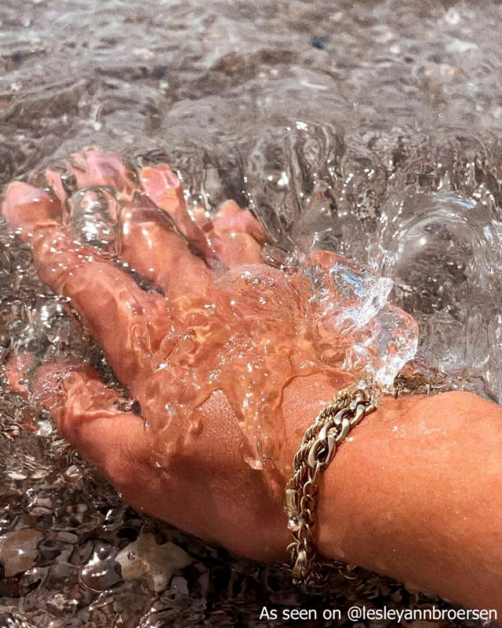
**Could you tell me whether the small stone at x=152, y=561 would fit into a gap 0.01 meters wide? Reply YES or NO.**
NO.

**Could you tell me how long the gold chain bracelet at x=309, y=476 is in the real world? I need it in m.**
0.061

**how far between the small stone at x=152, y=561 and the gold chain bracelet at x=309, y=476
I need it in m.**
0.071

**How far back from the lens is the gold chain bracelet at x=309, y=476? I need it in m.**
0.303

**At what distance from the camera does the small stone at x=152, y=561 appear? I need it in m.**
0.343

